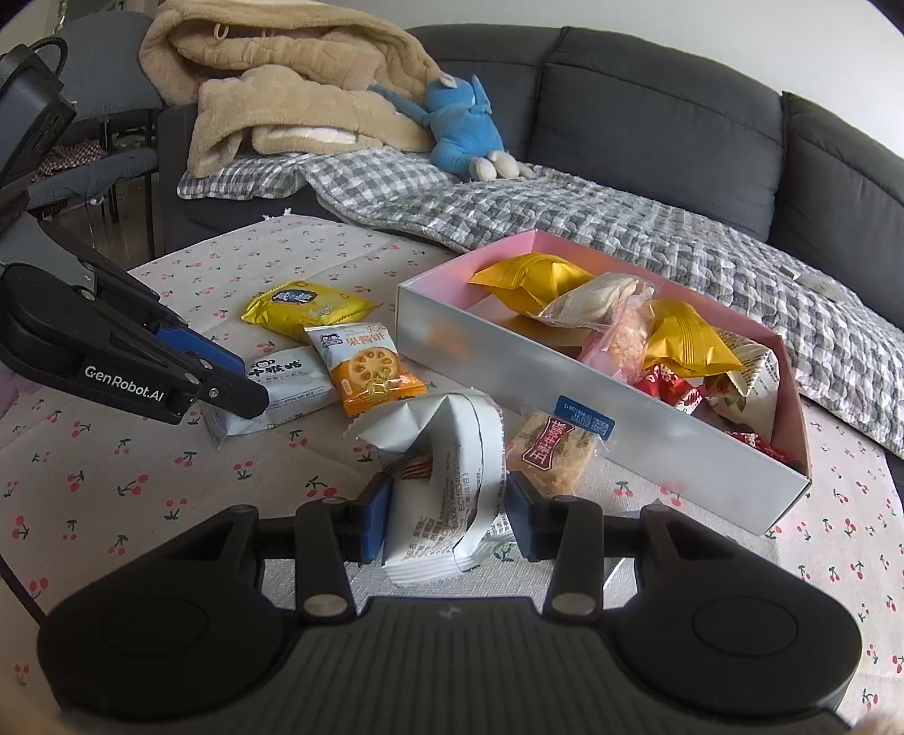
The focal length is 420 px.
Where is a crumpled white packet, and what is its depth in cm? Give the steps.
Location: (447, 453)
Endpoints: (418, 398), (457, 576)
Size in the image = sqrt((457 - 418)^2 + (576 - 398)^2) = 182 px
Actual size: about 5.8 cm
Depth = focal length * actual size / size in the image = 420 * 5.8 / 182 = 13.4 cm
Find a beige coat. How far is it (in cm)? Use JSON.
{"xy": [283, 85], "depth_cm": 60.1}
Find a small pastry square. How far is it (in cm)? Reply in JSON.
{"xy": [554, 447], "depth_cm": 18.2}
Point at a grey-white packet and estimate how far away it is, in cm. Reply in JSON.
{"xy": [283, 379], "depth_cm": 21.8}
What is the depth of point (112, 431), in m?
0.182
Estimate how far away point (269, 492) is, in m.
0.172
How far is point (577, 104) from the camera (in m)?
0.732
